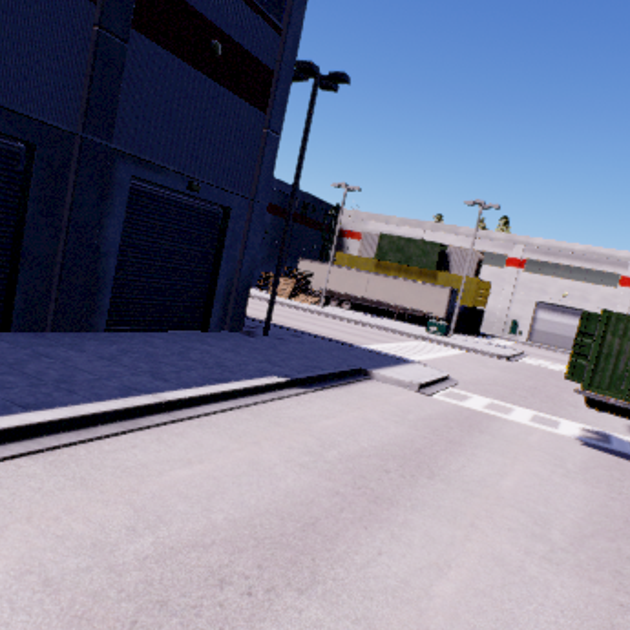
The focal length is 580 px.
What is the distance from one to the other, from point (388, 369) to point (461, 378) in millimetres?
5132

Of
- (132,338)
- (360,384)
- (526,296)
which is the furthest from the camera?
(526,296)

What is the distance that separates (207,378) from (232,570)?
7457 mm

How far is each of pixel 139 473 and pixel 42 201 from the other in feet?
28.4

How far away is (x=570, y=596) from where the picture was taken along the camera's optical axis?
22.7 ft

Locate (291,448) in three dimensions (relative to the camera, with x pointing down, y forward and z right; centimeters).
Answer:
(237, 1019, -44)

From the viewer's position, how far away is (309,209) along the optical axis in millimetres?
66341

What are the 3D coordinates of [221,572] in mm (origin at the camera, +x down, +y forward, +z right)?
(2595, 5720, -944)

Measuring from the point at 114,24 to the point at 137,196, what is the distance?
4439 mm

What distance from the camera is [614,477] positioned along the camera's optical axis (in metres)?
13.2

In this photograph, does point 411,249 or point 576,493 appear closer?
point 576,493

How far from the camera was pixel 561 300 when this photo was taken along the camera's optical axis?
2461 inches

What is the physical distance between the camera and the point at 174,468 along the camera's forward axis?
811 cm

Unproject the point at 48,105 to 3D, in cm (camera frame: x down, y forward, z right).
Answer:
(-475, 1324, -611)

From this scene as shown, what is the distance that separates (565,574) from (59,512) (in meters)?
6.24

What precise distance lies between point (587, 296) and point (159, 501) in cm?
6219

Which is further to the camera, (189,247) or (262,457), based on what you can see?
(189,247)

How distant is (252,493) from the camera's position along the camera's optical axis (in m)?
7.84

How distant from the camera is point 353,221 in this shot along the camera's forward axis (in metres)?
72.3

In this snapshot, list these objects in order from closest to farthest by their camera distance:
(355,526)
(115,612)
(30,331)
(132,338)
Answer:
(115,612) → (355,526) → (30,331) → (132,338)

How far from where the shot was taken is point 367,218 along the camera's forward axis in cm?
7157

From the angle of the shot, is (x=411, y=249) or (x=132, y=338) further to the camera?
(x=411, y=249)

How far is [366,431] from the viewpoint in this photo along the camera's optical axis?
12444 millimetres
